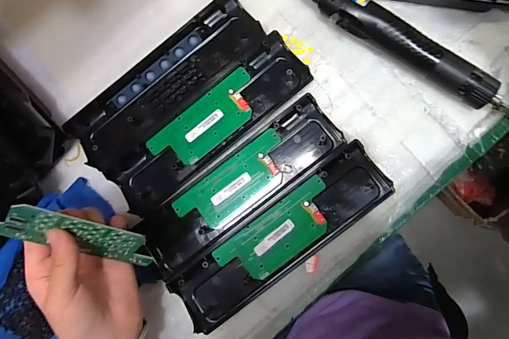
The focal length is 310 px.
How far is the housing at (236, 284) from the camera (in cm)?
32.6
